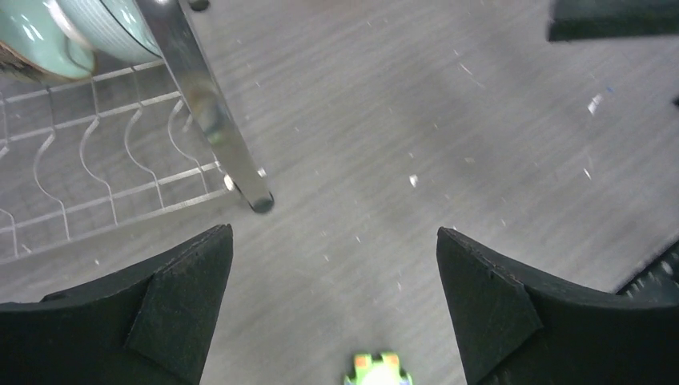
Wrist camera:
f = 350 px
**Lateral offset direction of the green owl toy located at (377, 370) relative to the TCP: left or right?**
right

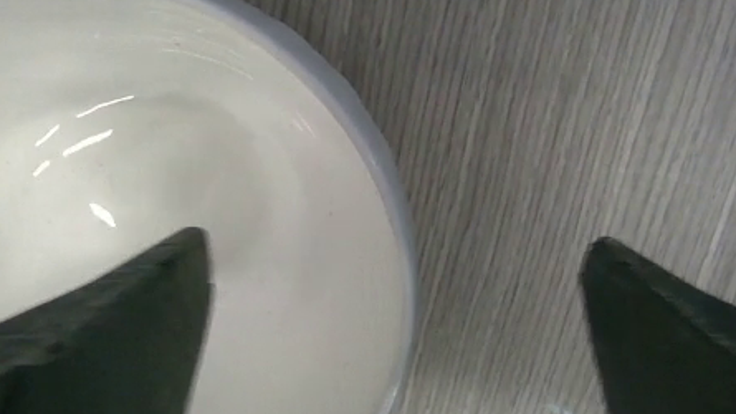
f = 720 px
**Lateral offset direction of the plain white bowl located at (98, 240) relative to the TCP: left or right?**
left

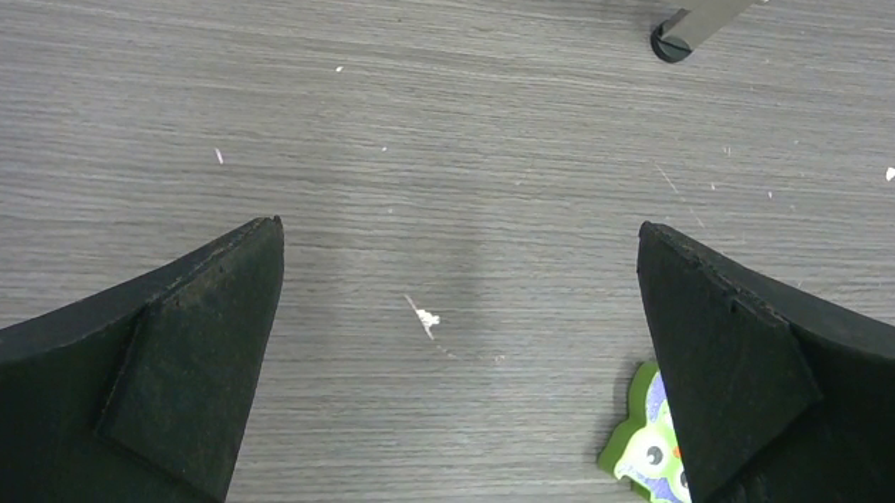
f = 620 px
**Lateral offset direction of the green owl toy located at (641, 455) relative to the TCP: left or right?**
right

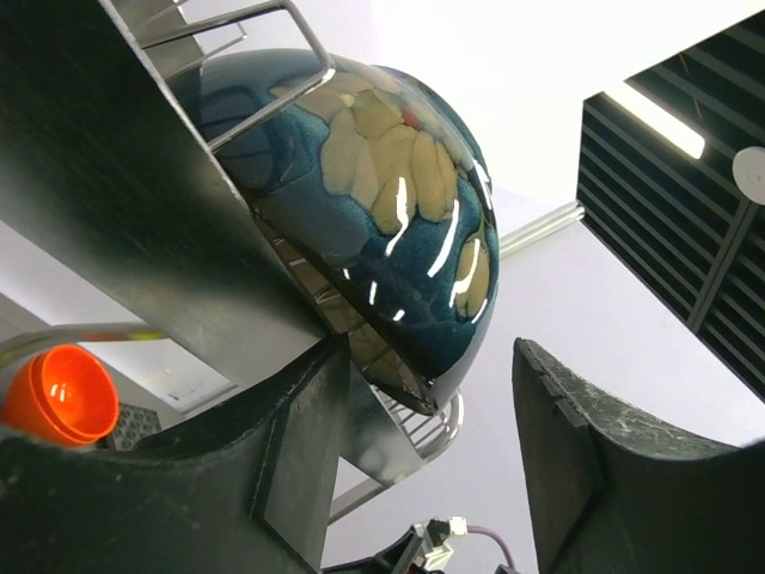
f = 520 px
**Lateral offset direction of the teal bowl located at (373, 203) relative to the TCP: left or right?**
left

